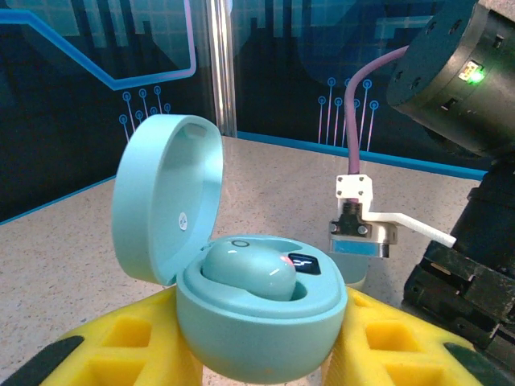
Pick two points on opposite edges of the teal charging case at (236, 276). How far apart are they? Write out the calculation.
Real size: about 5.7 cm
Endpoints: (126, 149), (315, 368)
Apparent size = sqrt((315 - 126)^2 + (368 - 149)^2) = 289 px
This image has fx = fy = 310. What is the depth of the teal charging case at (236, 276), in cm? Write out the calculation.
Depth = focal length * real size / apparent size = 310 * 5.7 / 289 = 6.1 cm
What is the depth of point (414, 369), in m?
0.05
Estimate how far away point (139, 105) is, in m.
0.61
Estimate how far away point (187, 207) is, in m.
0.10
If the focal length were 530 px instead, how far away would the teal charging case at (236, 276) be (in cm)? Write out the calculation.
Depth = focal length * real size / apparent size = 530 * 5.7 / 289 = 10.5 cm
